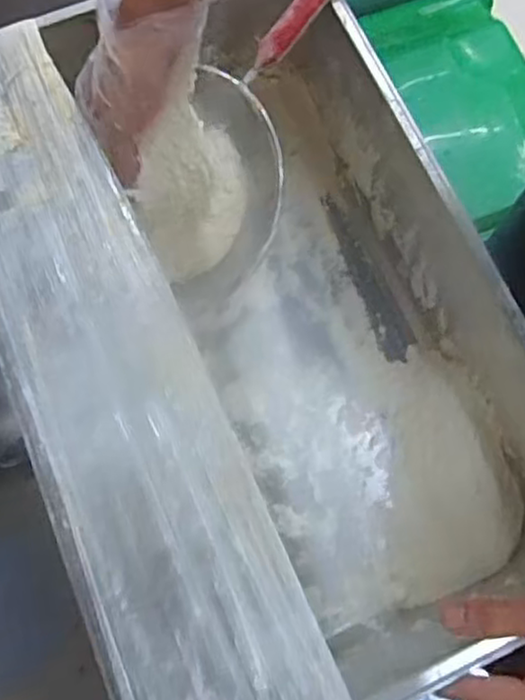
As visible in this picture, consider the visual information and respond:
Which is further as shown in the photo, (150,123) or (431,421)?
(431,421)

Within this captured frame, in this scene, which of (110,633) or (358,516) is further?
(358,516)

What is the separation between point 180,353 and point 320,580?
229 mm

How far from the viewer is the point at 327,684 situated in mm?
407

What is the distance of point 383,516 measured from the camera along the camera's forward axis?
56.8 cm

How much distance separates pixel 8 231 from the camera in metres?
0.477

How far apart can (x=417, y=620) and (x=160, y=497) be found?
21.4cm

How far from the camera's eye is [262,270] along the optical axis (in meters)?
0.617

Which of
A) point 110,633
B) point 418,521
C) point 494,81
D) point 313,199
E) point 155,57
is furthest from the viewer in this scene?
point 494,81

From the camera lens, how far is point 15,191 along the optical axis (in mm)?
483

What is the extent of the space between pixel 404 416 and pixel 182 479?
228mm

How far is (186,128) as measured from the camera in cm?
51.3

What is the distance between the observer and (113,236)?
0.468 m

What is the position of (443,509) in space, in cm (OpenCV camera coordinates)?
(14.5, 12.7, 56.4)

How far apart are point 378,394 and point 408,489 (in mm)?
81

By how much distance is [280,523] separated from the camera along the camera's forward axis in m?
0.571

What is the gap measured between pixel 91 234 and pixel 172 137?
0.101 meters

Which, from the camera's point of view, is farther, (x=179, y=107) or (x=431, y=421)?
(x=431, y=421)

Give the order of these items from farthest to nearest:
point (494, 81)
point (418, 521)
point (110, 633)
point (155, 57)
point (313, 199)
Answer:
1. point (494, 81)
2. point (313, 199)
3. point (418, 521)
4. point (155, 57)
5. point (110, 633)

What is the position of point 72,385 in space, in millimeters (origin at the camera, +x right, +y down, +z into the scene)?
(-118, 21, 446)

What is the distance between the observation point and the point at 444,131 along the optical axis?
3.198ft

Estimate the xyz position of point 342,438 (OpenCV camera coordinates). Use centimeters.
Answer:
(6.7, 7.3, 58.7)

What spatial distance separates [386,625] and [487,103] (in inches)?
29.79
